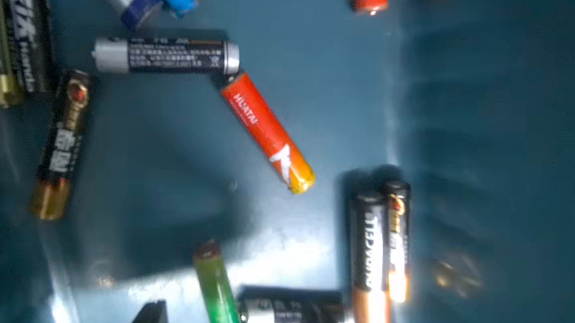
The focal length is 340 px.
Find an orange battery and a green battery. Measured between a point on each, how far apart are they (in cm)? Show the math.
Orange battery: pixel (242, 97), depth ≈ 10.8 cm
Green battery: pixel (210, 265), depth ≈ 11.4 cm
Gap in the image plane ≈ 5.4 cm
Depth gap = 11.4 − 10.8 = 0.6 cm
Straight-line distance = √(gap in the image plane² + depth gap²) = √(5.4² + 0.6²) = 5.4 cm
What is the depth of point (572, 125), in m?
0.082
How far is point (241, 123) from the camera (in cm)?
11.6
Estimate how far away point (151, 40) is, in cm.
10.3
